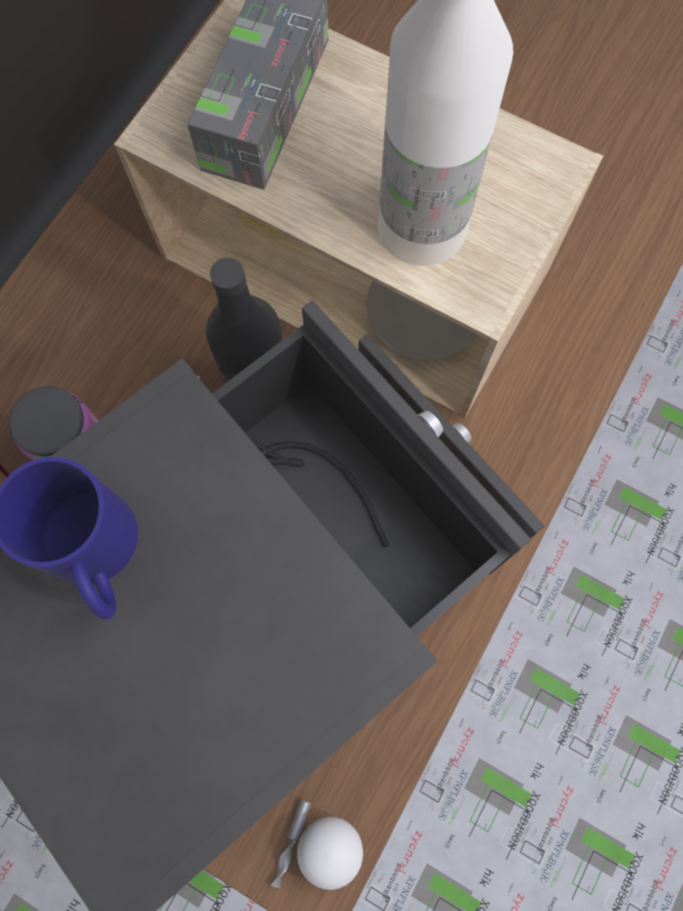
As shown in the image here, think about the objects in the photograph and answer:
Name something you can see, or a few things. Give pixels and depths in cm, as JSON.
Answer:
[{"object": "ball", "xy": [330, 853], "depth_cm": 79.8}, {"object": "mug", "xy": [62, 521], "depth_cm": 61.5}]

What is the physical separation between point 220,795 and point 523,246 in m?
0.564

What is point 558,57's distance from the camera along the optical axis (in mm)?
1141

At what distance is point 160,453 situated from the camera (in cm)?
63.3

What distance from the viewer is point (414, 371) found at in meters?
1.002

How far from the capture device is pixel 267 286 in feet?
3.396

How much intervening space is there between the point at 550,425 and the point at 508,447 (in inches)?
2.34

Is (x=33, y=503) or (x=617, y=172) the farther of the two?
(x=617, y=172)

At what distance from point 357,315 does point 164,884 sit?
67.9 centimetres

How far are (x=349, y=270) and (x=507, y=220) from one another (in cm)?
27.9

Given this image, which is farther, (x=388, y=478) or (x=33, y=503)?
(x=388, y=478)

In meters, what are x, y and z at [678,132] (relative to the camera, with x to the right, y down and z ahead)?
(0.457, -0.439, 1.105)

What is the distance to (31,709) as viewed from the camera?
1.905 ft

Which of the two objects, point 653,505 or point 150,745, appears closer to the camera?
point 150,745

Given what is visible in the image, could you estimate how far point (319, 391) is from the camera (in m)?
0.803

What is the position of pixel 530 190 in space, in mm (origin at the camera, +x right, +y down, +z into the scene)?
(190, -266, 817)

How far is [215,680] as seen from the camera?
586 millimetres

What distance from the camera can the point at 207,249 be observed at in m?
1.050
